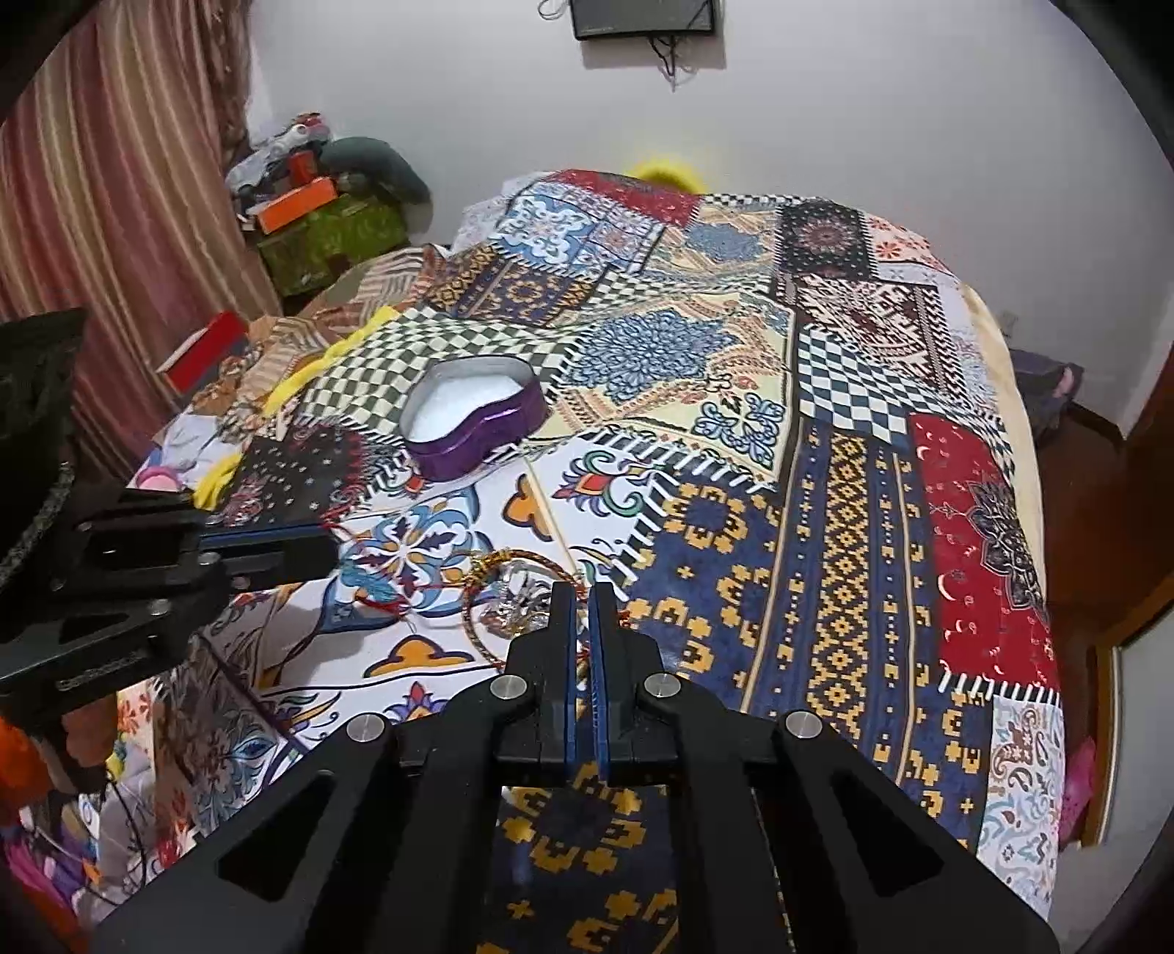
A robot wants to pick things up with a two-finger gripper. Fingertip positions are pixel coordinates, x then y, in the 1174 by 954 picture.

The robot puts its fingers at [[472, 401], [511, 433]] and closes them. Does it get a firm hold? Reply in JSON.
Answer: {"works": true}

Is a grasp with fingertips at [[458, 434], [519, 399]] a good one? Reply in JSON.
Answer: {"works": false, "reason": "slips"}

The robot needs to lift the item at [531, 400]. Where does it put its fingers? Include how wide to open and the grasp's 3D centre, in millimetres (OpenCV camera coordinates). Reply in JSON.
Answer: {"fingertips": [[486, 394], [546, 420]], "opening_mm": 57, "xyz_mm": [-38, -51, 292]}

